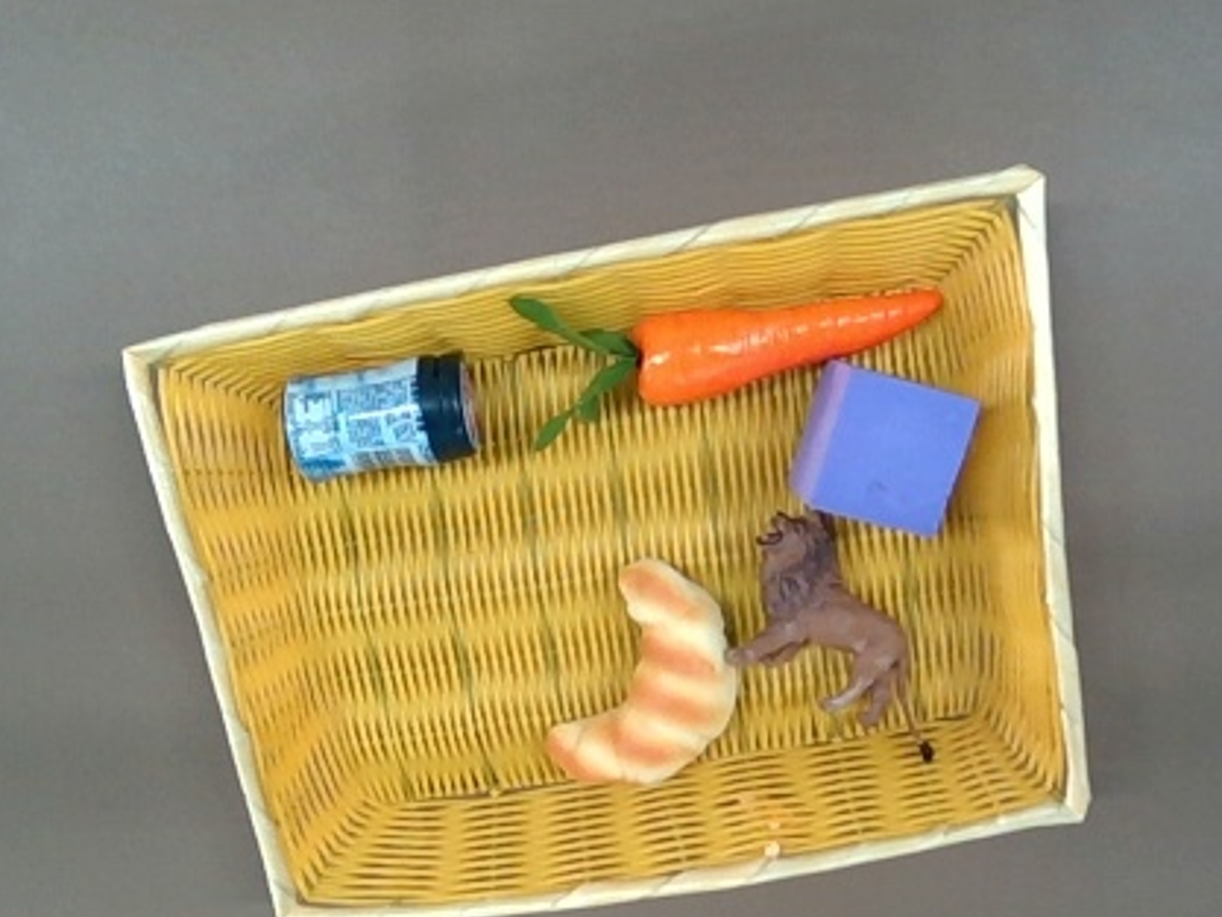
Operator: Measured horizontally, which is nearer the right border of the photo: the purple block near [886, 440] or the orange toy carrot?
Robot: the purple block
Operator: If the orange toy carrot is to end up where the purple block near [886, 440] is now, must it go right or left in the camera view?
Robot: right
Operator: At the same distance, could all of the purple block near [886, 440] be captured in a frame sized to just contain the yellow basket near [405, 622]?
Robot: yes
